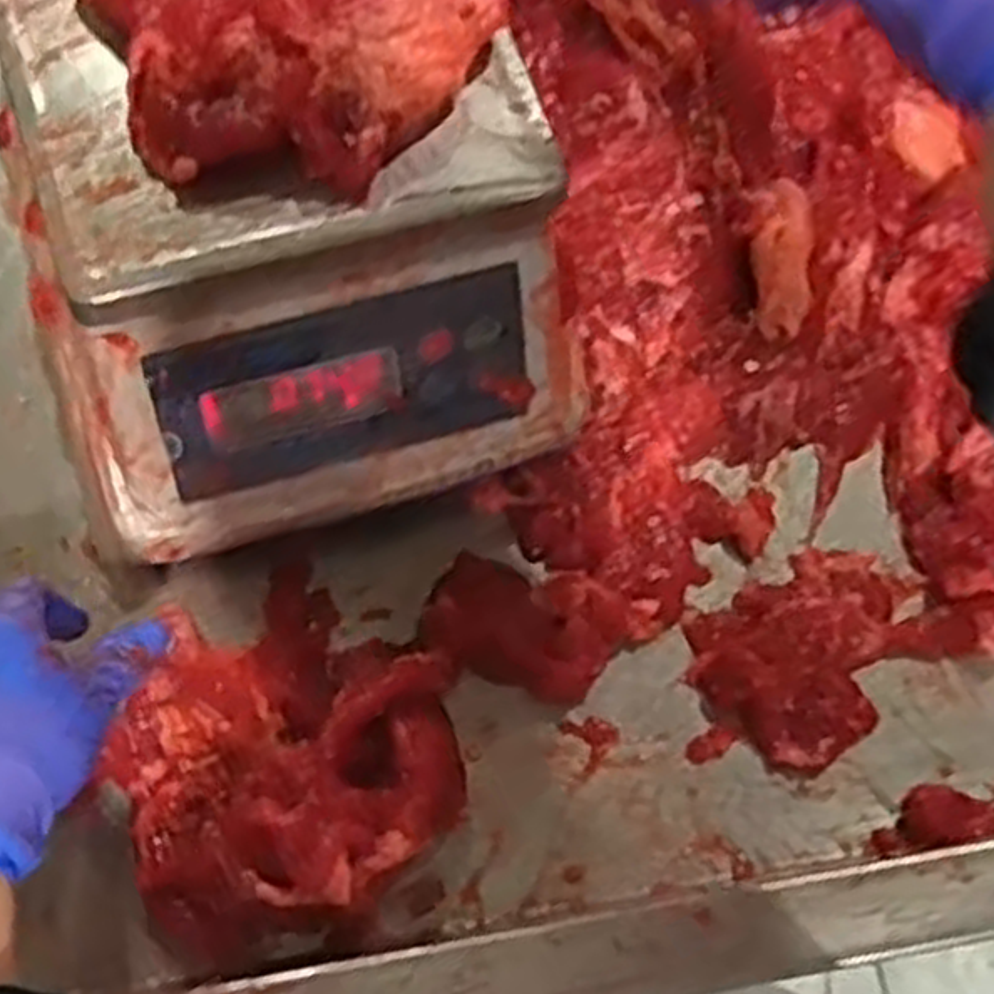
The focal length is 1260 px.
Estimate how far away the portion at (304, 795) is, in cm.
55.7
